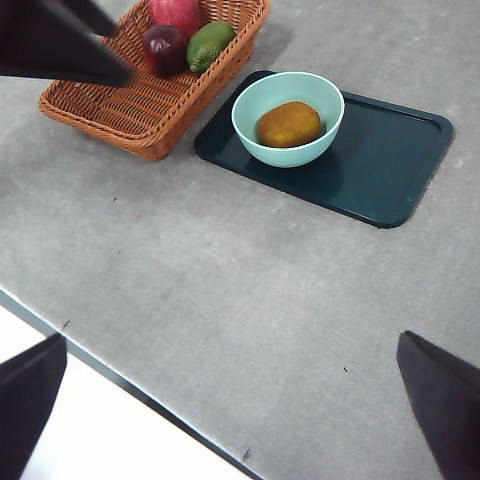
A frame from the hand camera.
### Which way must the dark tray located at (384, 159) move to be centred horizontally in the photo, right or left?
left

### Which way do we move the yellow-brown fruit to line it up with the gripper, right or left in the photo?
left

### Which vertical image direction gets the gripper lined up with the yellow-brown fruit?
up

